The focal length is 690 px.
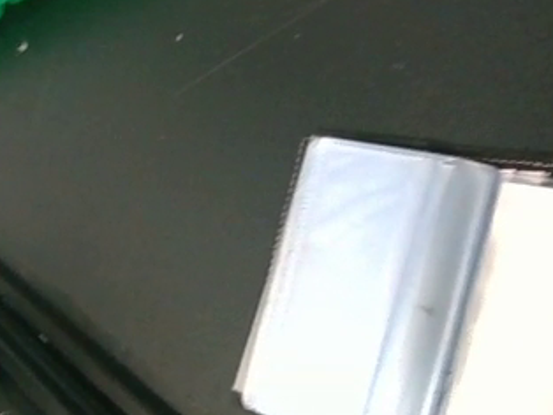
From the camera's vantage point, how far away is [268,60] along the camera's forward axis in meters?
0.285

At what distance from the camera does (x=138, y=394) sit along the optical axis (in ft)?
0.972

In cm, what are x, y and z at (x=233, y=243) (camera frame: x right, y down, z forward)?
(-1.6, 1.4, 27.4)

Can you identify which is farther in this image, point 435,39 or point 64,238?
point 64,238

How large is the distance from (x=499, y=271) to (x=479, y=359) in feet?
0.082

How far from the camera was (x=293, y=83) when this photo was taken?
27.2cm

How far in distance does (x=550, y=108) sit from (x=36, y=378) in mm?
271

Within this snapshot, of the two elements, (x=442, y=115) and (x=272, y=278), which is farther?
(x=272, y=278)

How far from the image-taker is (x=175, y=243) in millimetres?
299

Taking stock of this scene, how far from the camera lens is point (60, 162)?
380 mm

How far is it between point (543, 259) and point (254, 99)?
0.145m

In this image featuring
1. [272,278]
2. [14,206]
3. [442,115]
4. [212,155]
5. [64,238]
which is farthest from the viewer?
[14,206]

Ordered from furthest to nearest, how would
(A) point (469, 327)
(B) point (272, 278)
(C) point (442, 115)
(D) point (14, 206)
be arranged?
(D) point (14, 206), (B) point (272, 278), (C) point (442, 115), (A) point (469, 327)

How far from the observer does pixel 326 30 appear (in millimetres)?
265

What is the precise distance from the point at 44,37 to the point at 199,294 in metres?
0.224

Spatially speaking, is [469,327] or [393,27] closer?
[469,327]

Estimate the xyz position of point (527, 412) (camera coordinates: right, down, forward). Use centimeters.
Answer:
(6.5, 5.3, 17.2)

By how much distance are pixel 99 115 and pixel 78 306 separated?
0.098 m

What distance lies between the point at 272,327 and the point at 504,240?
0.087 meters

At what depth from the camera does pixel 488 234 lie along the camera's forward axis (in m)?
0.191

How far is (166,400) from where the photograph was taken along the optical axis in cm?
28.2

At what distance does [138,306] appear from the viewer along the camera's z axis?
0.306 metres

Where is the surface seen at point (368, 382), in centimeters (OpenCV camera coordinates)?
(2.8, 5.3, 20.5)
